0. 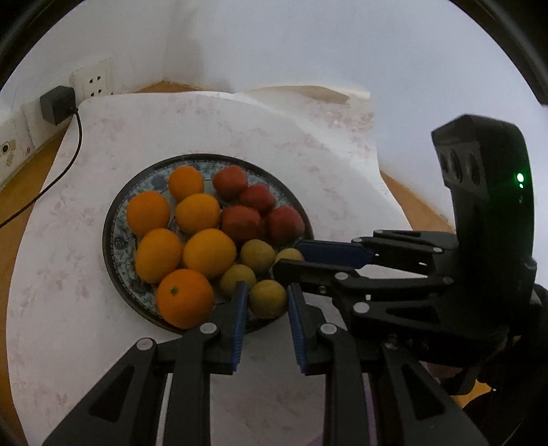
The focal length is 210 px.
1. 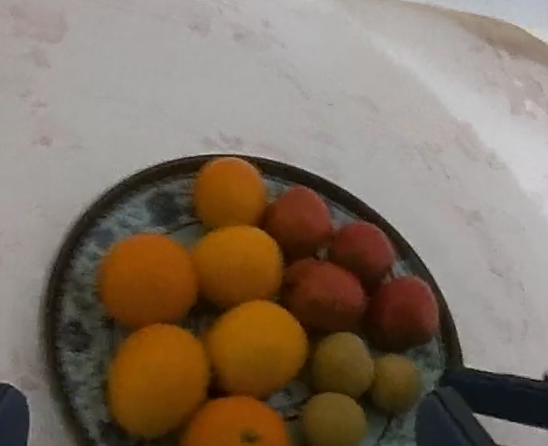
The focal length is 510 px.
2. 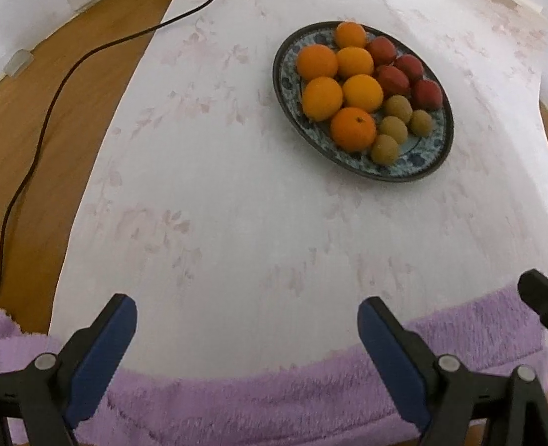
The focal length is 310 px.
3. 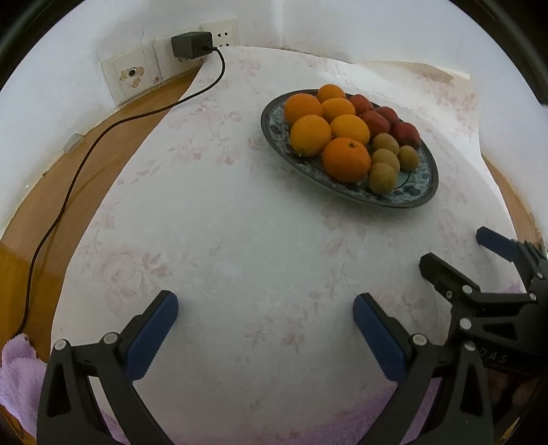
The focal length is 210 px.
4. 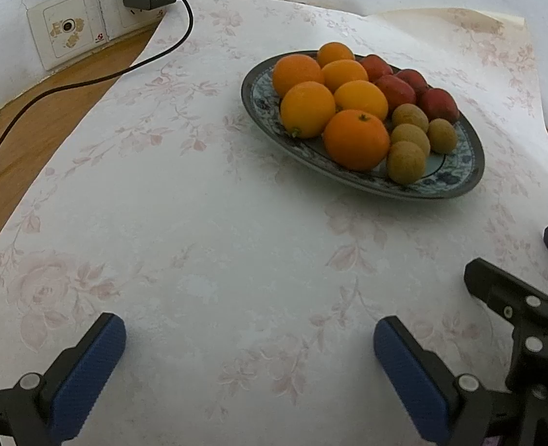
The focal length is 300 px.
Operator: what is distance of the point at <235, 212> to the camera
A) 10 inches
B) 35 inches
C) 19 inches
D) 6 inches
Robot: D
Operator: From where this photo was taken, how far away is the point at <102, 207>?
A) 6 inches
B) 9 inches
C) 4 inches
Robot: A
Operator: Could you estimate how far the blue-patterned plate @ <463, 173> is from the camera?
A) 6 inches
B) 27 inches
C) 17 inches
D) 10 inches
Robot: A
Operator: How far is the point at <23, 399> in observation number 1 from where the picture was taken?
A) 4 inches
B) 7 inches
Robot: A
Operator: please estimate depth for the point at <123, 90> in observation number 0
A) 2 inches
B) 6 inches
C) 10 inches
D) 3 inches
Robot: C
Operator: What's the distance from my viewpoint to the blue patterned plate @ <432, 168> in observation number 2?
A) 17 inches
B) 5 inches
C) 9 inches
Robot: C
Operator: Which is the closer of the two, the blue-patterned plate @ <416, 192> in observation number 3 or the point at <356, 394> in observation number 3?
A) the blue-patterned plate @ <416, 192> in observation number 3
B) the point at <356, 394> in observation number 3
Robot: B
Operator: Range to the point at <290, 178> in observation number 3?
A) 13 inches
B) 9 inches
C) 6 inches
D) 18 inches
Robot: C
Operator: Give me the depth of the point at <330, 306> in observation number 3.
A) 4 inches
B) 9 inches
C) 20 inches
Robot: A
